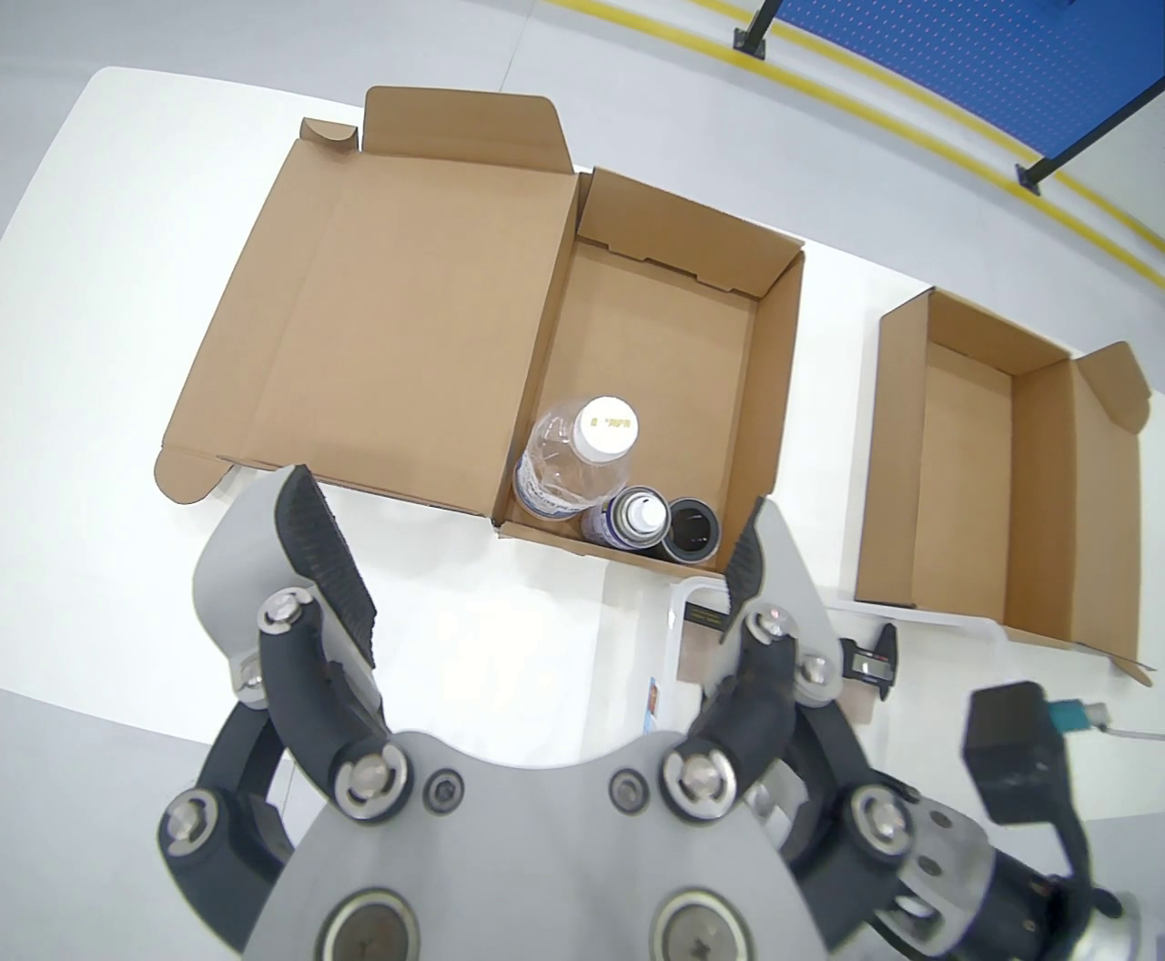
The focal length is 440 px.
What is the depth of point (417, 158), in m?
0.38
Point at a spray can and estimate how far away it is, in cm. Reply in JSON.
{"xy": [633, 521], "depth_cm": 29.9}
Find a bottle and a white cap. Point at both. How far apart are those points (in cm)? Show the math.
Bottle: at (576, 451), depth: about 23.0 cm
White cap: at (604, 425), depth: about 21.3 cm
Difference across the image: about 1.7 cm
Depth difference = 23.0 - 21.3 = 1.7 cm
Straight-line distance = sqrt(difference across the image^2 + depth difference^2) = sqrt(1.7^2 + 1.7^2) = 2.4 cm
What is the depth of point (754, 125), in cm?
154.8
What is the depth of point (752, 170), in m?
1.51
